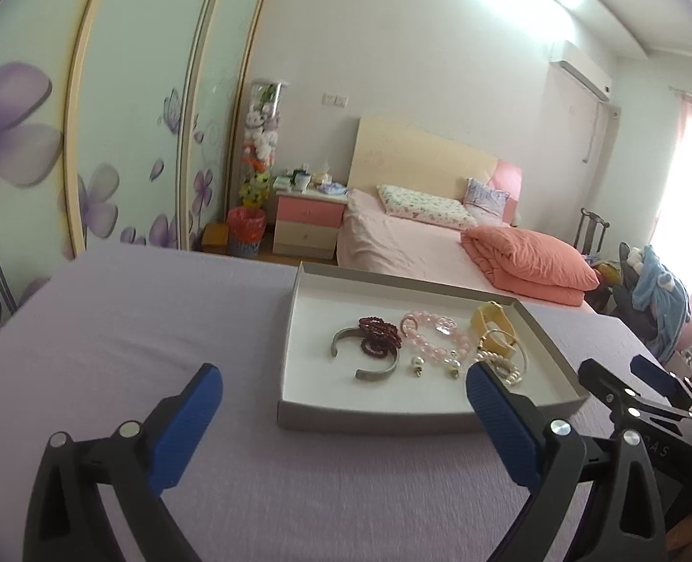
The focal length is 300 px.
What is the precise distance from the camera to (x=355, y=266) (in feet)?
4.702

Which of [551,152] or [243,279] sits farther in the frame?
[551,152]

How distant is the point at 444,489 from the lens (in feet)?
0.562

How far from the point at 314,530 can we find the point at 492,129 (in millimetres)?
2667

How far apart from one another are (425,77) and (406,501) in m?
2.416

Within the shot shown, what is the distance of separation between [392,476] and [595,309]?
9.088ft

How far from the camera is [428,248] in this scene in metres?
1.482

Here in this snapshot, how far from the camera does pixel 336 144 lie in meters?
2.026

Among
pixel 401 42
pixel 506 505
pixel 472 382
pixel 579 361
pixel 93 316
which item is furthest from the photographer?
pixel 401 42

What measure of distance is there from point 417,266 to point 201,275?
104.3 centimetres

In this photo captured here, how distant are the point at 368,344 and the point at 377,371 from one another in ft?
0.117

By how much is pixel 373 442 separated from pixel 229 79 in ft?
6.631

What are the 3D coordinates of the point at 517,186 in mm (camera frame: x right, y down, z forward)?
(1511, -837, 2213)

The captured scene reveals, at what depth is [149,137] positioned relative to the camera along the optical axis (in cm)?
83.9

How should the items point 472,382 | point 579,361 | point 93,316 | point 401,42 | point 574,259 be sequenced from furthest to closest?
point 401,42, point 574,259, point 579,361, point 93,316, point 472,382

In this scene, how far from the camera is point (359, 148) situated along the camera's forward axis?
6.537 ft

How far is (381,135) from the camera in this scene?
196.3 cm

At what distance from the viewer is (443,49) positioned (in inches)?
66.05

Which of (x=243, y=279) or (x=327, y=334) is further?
(x=243, y=279)

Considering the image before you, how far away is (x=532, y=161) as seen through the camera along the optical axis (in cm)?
217.3

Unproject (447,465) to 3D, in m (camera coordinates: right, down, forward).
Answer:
(0.079, 0.144, 0.190)

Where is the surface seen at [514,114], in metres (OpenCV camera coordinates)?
(1.448, -1.436, 1.956)

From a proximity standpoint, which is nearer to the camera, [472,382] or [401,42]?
[472,382]
